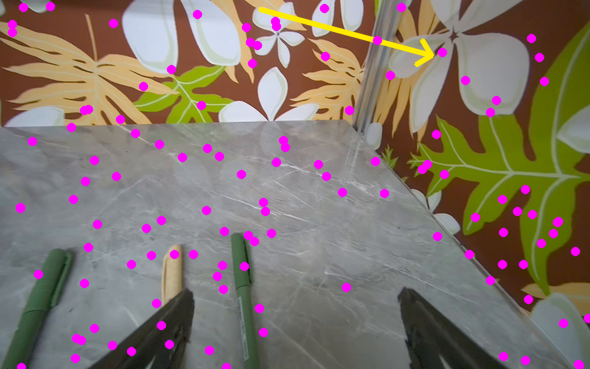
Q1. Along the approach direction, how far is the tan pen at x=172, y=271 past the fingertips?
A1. ~7.7 centimetres

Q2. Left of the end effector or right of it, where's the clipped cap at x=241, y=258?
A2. left

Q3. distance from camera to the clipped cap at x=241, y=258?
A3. ~21.1 centimetres

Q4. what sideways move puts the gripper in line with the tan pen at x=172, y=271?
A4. left: 11.5 centimetres

